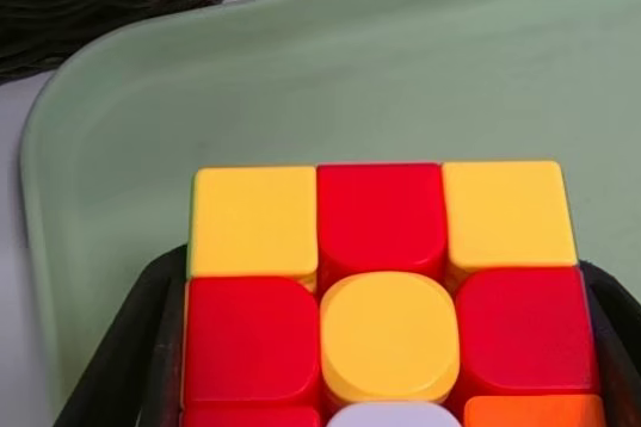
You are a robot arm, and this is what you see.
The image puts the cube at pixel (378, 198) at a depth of 12 centimeters.
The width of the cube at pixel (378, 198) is 2 centimeters.
